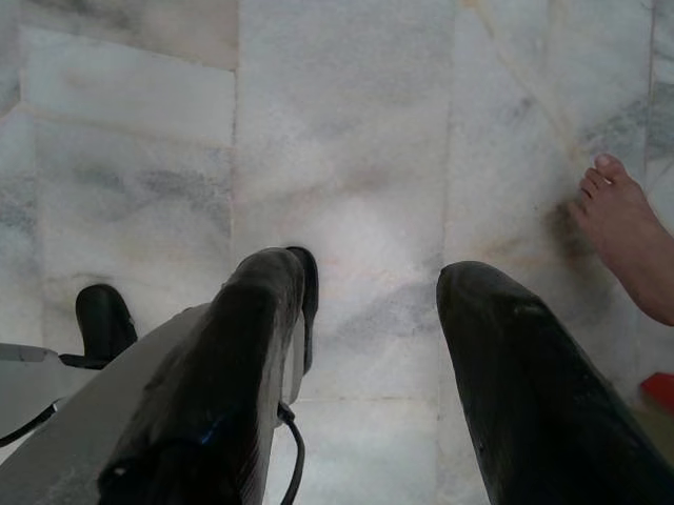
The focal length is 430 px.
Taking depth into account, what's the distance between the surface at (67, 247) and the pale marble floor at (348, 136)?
45.2 cm

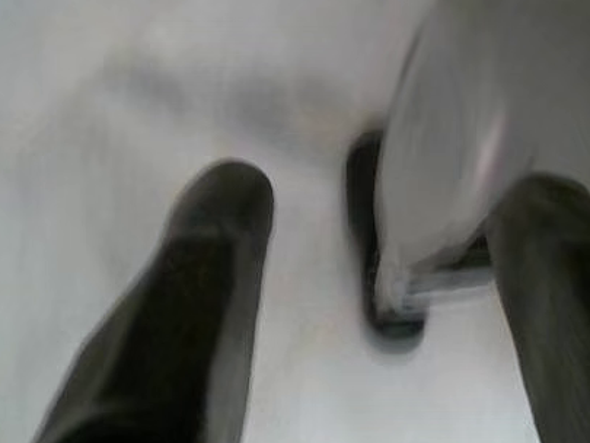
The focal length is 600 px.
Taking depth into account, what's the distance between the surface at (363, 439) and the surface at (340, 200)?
23.1 cm

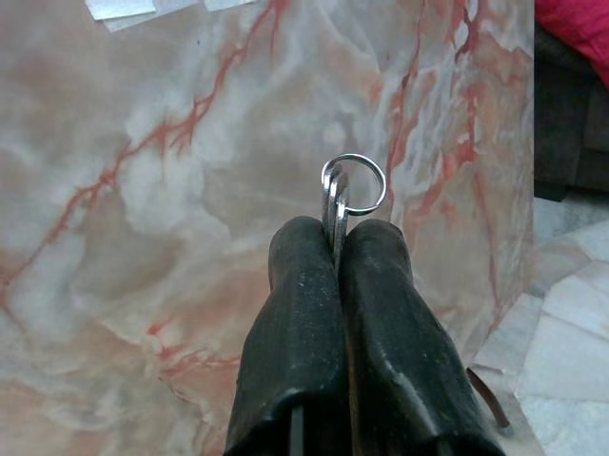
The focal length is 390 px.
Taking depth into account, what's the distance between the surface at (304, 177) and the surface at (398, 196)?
13.1 cm

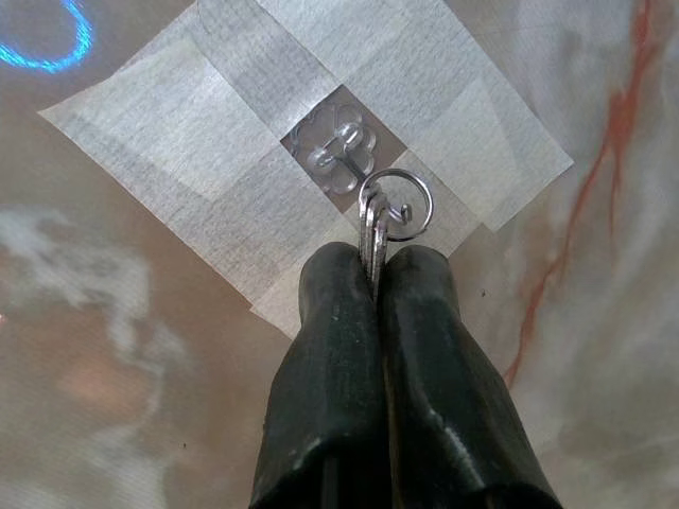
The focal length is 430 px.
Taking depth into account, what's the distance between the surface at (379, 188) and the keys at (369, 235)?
1.3 cm

